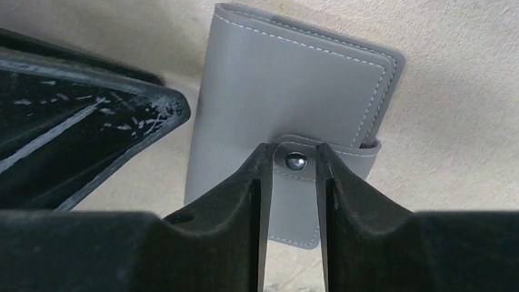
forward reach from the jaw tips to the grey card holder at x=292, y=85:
2.2 centimeters
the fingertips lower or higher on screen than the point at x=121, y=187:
higher
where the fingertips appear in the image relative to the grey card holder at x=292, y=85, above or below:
below
